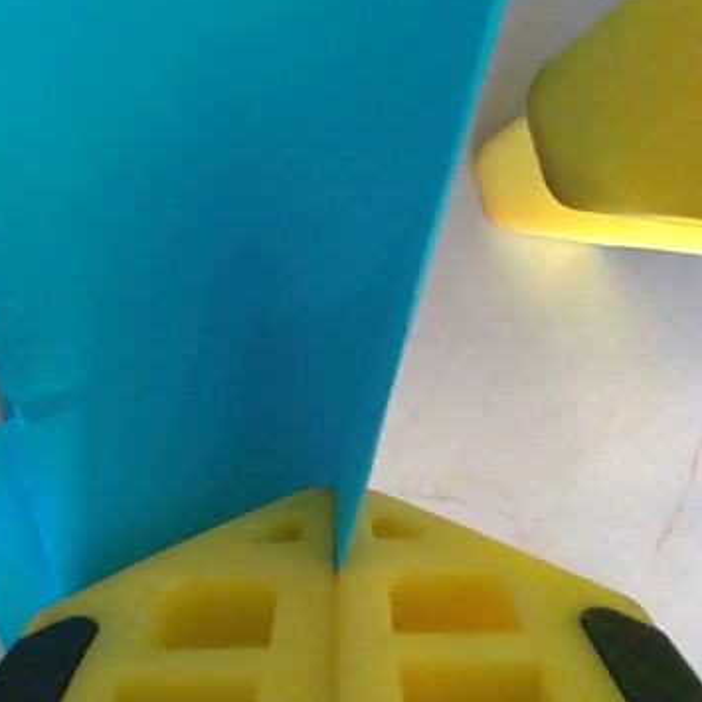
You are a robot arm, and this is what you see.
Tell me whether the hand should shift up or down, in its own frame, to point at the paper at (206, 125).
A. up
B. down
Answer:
A.
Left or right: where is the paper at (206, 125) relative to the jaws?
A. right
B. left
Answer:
B.
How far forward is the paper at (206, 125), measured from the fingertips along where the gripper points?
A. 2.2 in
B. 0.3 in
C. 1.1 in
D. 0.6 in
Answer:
C.
